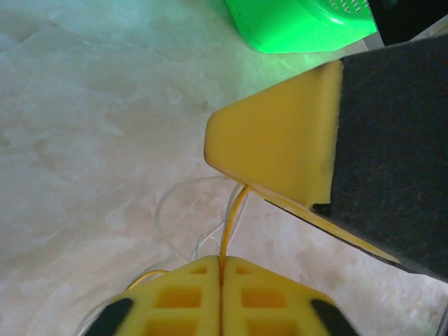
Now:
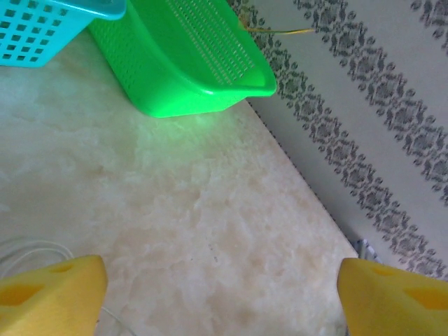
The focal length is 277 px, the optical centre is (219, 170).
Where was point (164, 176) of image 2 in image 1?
hidden
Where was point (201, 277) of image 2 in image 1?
[294, 231]
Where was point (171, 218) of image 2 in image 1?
hidden
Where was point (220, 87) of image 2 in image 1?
[352, 15]
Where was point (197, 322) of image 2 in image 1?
[285, 274]
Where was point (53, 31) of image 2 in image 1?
out of view
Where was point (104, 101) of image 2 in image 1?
[212, 30]
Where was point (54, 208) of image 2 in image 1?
[161, 139]
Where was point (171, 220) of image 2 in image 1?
hidden
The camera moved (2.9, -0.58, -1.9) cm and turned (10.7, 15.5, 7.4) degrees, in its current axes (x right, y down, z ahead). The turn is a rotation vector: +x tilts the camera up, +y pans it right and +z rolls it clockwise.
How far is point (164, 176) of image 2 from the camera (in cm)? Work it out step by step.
Match in image 1: hidden, so can't triangulate
Estimated depth: about 31.6 cm
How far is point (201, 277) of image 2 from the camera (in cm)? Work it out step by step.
Match in image 1: (294, 231)
Lens distortion: small
Corrected for the turn = (294, 231) rotated by (-10.7, -15.5, -7.4) degrees = (230, 279)
Disparity in x = 230 - 201 = 29 px
Pixels from centre = 230 - 219 = 11 px
Depth = (focal length * move right - pixels from centre * move ahead) / disparity = (277 * 2.9 - 11 * (-1.9)) / 29 = (803.3 - (-20.9)) / 29 = 824.2 / 29 = 28.4 cm
